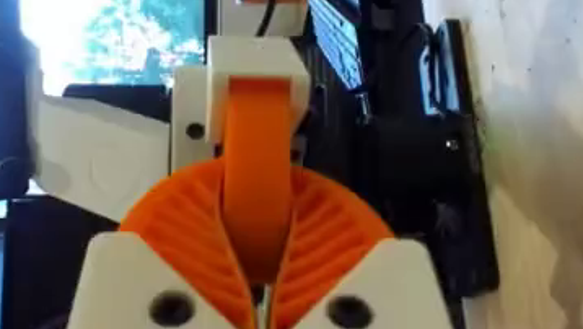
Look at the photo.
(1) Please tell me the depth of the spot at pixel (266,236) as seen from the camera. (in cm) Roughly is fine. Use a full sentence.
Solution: The camera is separated from the spot at pixel (266,236) by 14 centimeters.
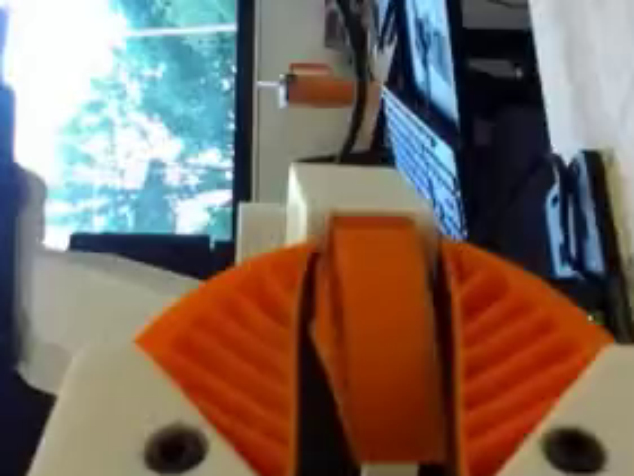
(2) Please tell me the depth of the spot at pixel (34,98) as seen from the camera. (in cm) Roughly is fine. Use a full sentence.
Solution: The camera is separated from the spot at pixel (34,98) by 308 centimeters.
